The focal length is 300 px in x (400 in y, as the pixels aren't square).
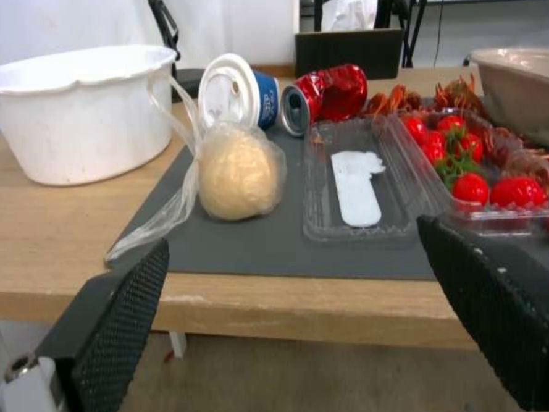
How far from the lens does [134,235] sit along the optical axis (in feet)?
0.802

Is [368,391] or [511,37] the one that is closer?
[368,391]

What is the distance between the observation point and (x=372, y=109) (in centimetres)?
43.9

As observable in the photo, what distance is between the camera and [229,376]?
1.053m

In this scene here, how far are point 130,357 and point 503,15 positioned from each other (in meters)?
3.246

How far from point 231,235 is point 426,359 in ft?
3.559

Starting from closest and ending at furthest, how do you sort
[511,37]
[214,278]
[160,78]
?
[214,278] < [160,78] < [511,37]

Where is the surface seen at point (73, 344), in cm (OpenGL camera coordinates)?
(-4.6, -2.4, -6.7)

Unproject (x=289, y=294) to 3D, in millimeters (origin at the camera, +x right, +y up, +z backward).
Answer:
(10, -47, -213)

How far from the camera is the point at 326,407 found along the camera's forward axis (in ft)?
3.197

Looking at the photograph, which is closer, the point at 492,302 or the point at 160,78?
the point at 492,302

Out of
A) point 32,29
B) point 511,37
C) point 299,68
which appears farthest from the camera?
point 511,37

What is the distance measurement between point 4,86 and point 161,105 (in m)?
0.203

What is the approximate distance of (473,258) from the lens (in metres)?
0.088

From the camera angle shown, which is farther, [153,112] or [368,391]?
[368,391]

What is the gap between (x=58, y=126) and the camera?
1.017 feet

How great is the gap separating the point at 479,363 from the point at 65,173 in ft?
4.250

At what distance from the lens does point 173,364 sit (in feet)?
3.597

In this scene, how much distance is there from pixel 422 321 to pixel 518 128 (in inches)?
12.46

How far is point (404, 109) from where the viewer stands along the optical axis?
0.436 metres

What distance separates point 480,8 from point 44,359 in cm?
317.4

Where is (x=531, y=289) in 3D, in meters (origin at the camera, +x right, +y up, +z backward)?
(0.062, -0.015, -0.074)

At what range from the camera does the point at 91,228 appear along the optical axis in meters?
0.284
